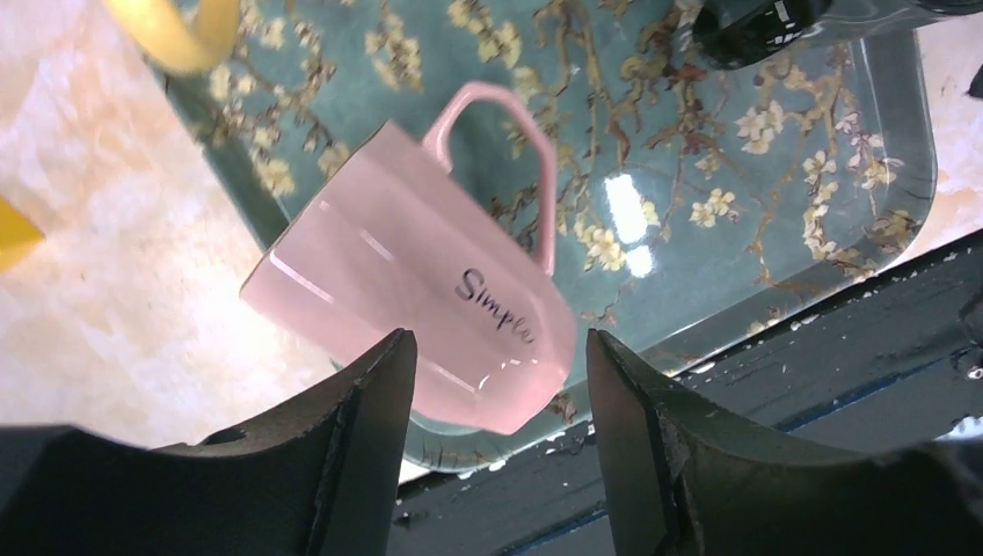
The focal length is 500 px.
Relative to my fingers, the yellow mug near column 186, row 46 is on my left.
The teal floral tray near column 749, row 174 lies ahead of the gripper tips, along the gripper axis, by 119 millimeters.
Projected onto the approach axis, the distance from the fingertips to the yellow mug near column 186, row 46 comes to 44 millimeters.
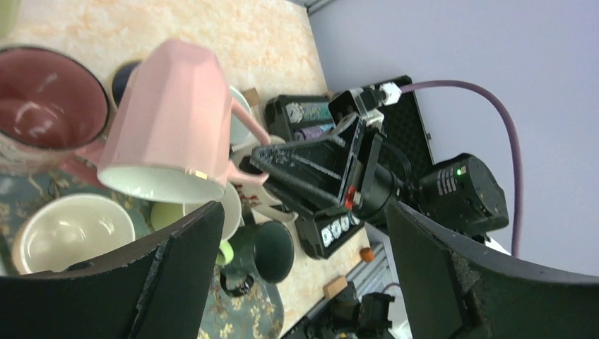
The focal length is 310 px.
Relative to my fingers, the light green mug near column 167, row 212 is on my left.
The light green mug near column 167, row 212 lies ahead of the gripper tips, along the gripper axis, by 109 millimeters.
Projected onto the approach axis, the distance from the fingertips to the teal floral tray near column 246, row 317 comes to 52 millimeters.
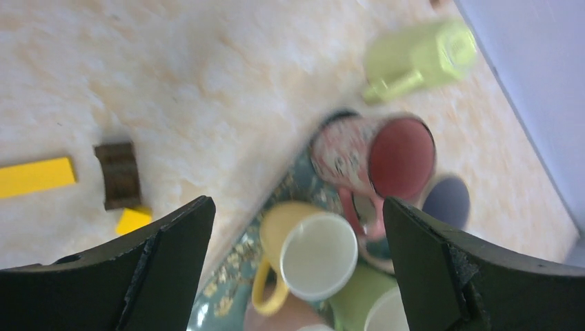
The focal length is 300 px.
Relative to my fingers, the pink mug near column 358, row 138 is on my right.
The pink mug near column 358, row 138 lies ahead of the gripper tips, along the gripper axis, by 123 millimeters.
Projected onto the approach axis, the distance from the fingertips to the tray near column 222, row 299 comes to 23 millimeters.
